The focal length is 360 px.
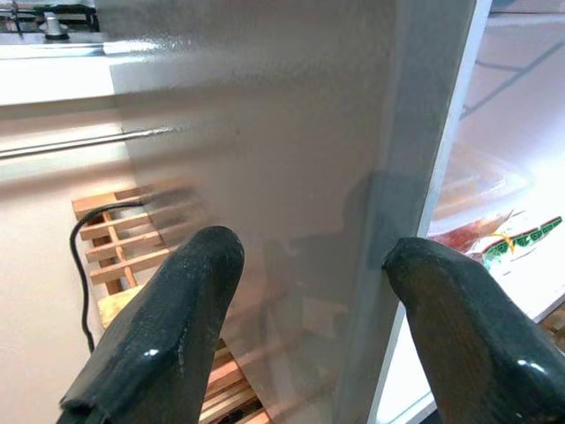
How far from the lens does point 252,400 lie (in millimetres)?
260

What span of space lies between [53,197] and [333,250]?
42.8cm

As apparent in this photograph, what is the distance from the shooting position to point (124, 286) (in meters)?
0.358

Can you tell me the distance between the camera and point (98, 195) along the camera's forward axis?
0.450m

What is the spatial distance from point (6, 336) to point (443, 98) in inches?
24.02

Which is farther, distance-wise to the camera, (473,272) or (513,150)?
(513,150)

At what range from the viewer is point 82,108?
15.43 inches

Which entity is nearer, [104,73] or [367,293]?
[367,293]

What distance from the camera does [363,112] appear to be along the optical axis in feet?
0.281

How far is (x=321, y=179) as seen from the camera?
0.105 m

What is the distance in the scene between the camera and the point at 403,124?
0.084m

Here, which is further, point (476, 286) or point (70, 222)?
point (70, 222)

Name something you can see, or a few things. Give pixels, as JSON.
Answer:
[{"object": "grey fridge side wall", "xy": [291, 133]}]

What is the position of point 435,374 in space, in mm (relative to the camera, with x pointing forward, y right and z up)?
(76, 32, -35)

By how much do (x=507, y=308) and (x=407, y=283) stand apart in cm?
3.0

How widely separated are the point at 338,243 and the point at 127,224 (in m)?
0.373

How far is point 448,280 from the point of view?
0.242 ft

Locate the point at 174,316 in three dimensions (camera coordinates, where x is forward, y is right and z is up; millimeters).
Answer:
(61, -19, -18)
